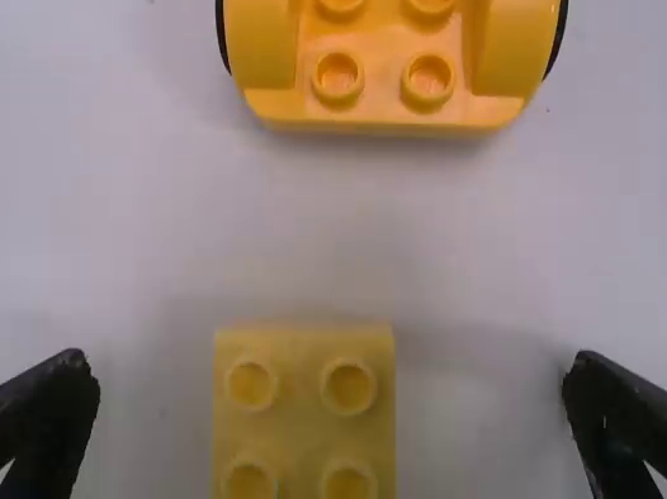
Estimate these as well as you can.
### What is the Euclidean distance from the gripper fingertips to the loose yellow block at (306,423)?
13mm

